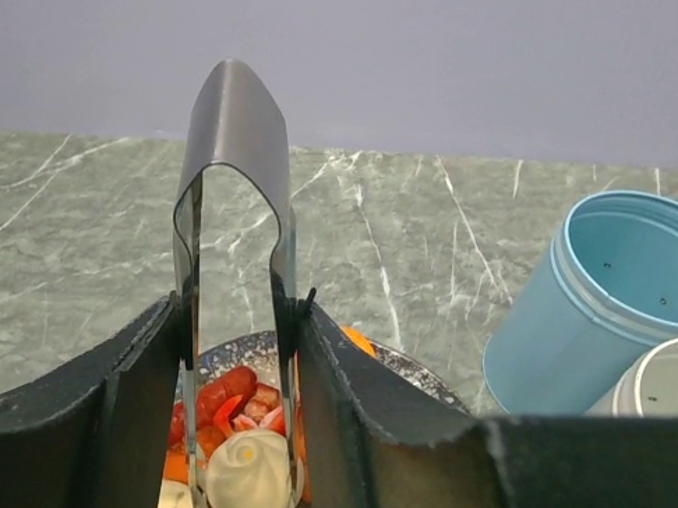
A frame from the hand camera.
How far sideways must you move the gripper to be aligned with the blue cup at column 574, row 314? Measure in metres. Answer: That's 0.189 m right.
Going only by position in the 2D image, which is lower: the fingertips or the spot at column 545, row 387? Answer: The spot at column 545, row 387 is lower in the 2D image.
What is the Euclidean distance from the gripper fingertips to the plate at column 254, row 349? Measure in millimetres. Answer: Something like 285 mm.
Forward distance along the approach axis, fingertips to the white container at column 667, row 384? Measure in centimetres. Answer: About 5.5 cm along the axis.
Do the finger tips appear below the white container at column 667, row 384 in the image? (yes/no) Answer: No.
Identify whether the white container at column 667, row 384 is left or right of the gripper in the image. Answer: I'd say right.
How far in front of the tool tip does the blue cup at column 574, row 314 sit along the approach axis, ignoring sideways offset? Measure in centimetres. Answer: About 9.3 cm, forward only.
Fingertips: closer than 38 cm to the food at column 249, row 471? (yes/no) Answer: Yes
